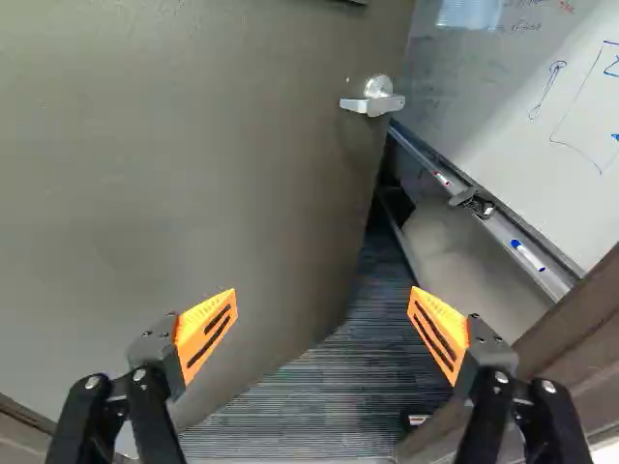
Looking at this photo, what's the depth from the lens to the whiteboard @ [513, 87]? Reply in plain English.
From where the picture was taken, the whiteboard @ [513, 87] is about 726 mm away.

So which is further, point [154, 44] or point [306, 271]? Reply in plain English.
Looking at point [154, 44] and point [306, 271], the one further back is point [306, 271].

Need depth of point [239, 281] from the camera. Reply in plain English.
The camera sees point [239, 281] at a depth of 631 mm.

